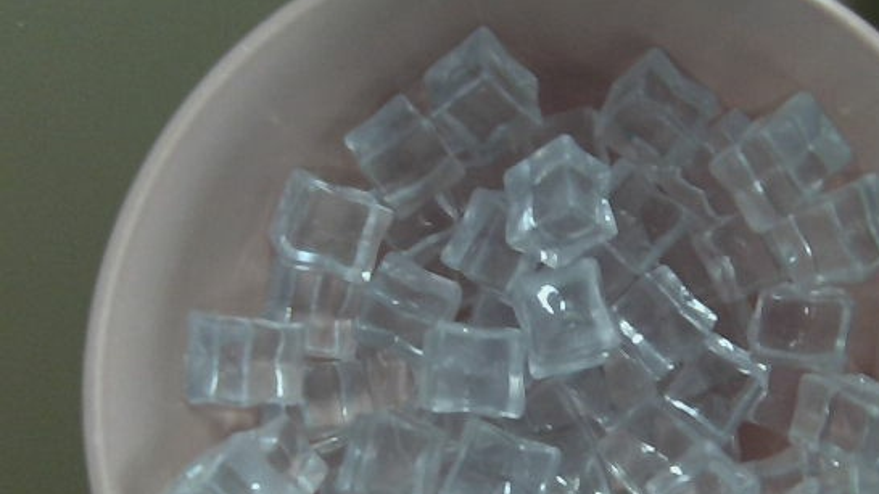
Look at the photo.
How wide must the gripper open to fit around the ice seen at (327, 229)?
Roughly 2.7 cm
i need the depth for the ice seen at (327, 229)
Roughly 19.7 cm
